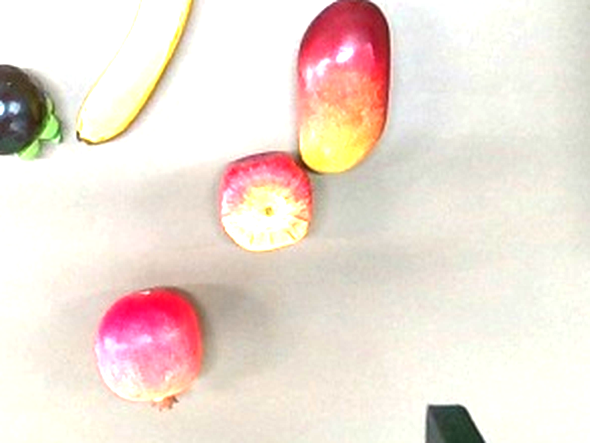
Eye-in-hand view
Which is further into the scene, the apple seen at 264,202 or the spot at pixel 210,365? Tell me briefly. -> The spot at pixel 210,365 is further.
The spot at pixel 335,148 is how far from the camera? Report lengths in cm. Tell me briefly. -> About 53.0cm.
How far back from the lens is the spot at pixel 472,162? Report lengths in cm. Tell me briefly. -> 58.7cm.
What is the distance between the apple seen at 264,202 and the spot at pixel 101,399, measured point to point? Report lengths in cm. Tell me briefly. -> Somewhere around 22.7cm.
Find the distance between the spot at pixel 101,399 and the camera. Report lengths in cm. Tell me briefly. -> I'd estimate 63.0cm.
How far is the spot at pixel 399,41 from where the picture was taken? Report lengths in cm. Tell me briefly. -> Roughly 55.8cm from the viewpoint.
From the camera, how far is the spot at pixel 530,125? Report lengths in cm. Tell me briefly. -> Somewhere near 58.1cm.
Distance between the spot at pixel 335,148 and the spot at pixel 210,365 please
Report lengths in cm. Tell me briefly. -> 21.0cm
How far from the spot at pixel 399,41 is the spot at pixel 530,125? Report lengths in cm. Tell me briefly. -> That's roughly 11.6cm.
